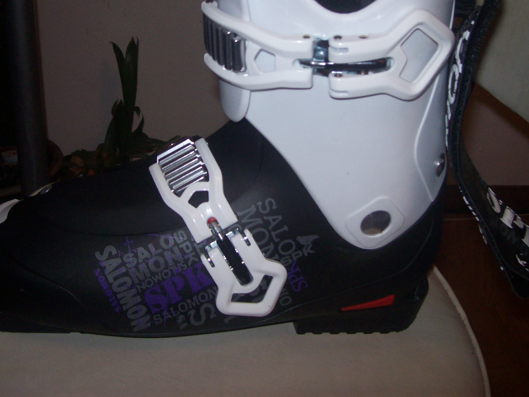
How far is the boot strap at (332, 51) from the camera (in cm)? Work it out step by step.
Opposite edges: (204, 55), (443, 65)
Actual size ≈ 13.8 cm
Size in the image = √((443 - 204)² + (65 - 55)²) = 239 px
Focal length ≈ 770 px
Depth = focal length × actual size / size in the image = 770 × 13.8 / 239 = 44.5 cm
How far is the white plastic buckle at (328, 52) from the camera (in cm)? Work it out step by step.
Opposite edges: (206, 53), (445, 62)
Actual size ≈ 13.8 cm
Size in the image = √((445 - 206)² + (62 - 53)²) = 239 px
Depth = focal length × actual size / size in the image = 770 × 13.8 / 239 = 44.5 cm
